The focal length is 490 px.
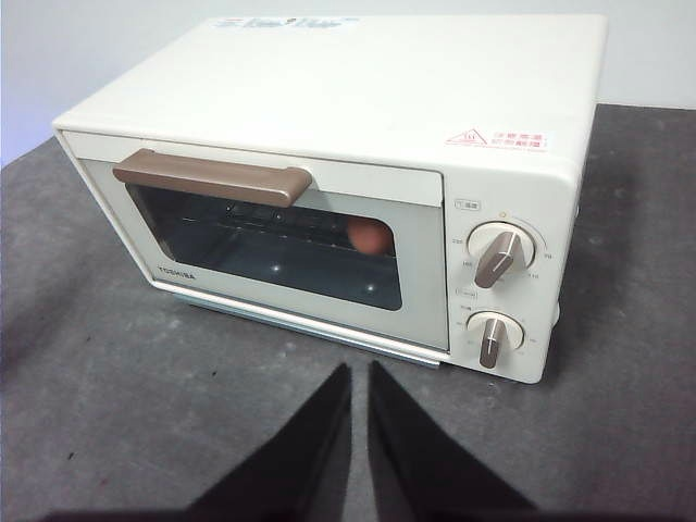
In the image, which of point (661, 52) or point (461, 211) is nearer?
point (461, 211)

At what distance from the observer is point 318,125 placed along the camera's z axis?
0.298 metres

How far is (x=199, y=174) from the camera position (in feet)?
0.995

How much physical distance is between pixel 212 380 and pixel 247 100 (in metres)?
0.234

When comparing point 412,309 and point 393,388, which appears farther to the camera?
point 412,309

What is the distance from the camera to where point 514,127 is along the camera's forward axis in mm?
264

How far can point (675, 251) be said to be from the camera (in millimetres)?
453

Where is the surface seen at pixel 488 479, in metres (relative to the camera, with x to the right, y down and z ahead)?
(0.020, 0.033, 0.073)

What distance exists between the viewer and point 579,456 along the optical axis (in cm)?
33.3

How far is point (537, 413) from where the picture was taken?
14.12 inches

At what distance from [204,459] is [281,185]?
223mm

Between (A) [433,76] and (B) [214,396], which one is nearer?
(A) [433,76]

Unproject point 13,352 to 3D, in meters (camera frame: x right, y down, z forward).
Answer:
(-0.332, 0.091, 0.476)

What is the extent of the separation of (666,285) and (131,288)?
51.5cm

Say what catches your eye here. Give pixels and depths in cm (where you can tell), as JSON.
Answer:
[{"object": "egg", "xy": [370, 235]}, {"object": "oven", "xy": [359, 98], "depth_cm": 31.5}]

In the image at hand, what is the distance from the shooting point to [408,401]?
9.9cm

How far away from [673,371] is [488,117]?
248mm

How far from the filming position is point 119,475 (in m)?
0.369
